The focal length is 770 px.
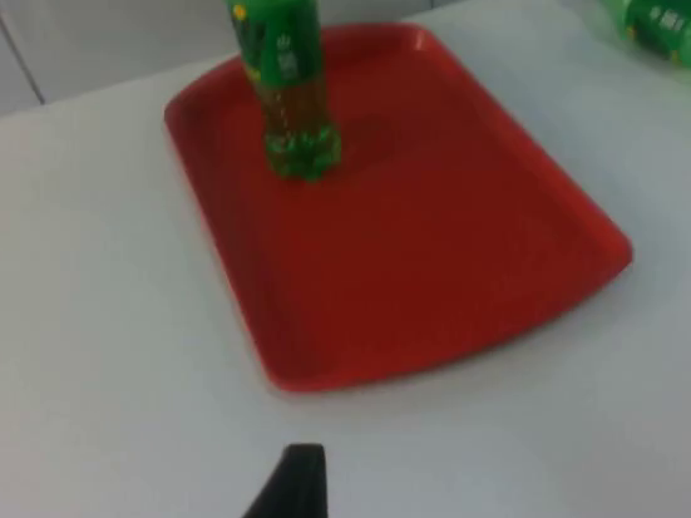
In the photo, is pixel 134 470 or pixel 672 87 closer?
pixel 134 470

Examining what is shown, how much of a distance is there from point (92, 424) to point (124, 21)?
38.2 cm

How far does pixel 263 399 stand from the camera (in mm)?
476

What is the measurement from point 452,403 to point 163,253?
9.67 inches

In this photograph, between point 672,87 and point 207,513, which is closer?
point 207,513

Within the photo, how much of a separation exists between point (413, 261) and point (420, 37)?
0.266 metres

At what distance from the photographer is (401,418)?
0.457m

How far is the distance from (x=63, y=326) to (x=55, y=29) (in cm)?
28.9

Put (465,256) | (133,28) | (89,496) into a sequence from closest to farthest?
(89,496) → (465,256) → (133,28)

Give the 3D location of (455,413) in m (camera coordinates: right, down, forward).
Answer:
(0.066, 0.092, 0.455)

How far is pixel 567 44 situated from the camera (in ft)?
2.290

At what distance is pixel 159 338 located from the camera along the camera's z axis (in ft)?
1.701

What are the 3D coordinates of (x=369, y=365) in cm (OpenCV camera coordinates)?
(1.5, 6.6, 47.6)

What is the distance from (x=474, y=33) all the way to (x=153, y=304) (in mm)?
398

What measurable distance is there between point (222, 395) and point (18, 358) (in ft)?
0.490

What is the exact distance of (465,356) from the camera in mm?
481

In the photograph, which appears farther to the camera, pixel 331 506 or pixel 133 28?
pixel 133 28

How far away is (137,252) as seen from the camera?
577mm

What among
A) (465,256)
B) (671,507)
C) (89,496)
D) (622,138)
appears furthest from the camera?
(622,138)

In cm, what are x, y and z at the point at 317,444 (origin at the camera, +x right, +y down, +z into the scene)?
(-1.6, 10.8, 44.5)

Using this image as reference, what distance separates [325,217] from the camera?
1.893 feet

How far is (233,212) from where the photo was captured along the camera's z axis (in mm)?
591

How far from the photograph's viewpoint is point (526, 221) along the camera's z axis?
55.2cm
